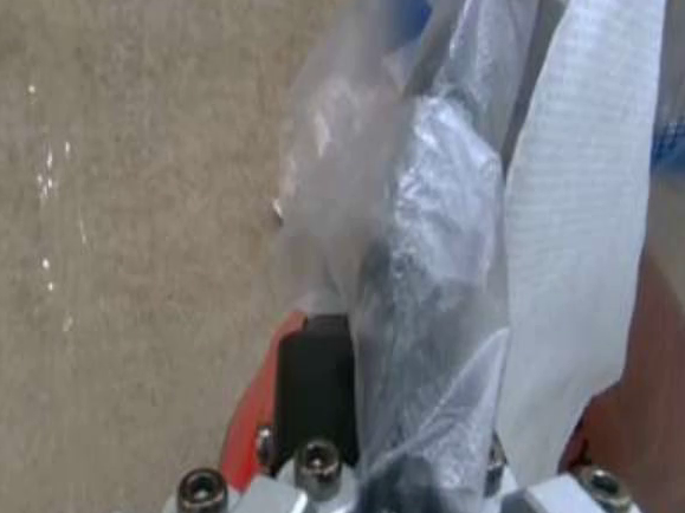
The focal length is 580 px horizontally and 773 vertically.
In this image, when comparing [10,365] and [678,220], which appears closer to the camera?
[678,220]

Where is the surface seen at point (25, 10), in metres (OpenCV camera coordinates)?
(-0.289, -0.169, 0.523)

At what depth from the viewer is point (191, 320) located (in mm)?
451

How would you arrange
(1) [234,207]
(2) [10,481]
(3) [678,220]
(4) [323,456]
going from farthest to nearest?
1. (1) [234,207]
2. (2) [10,481]
3. (3) [678,220]
4. (4) [323,456]

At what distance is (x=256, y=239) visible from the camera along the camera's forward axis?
492mm

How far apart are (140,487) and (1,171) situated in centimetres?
23.0

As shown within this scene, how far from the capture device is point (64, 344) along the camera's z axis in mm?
419

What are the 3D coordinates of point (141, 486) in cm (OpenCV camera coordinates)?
(-14.3, 12.3, 39.5)

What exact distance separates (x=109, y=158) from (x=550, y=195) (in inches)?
17.72

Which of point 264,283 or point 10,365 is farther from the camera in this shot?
point 264,283

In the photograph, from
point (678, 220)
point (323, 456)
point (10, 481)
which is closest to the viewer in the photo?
point (323, 456)

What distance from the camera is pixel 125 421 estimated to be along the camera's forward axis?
410mm

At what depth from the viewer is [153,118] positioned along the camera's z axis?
512 mm

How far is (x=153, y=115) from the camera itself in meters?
0.514

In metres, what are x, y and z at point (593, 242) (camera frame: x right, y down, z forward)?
(0.051, -0.002, 0.122)

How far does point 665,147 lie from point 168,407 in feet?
1.116

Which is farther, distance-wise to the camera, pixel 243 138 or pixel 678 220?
pixel 243 138

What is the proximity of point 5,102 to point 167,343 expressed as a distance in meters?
0.218

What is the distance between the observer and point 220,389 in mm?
435

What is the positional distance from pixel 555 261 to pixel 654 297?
0.436 feet

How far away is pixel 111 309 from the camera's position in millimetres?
439

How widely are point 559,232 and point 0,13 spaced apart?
0.558 m

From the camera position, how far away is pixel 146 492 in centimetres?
39.4
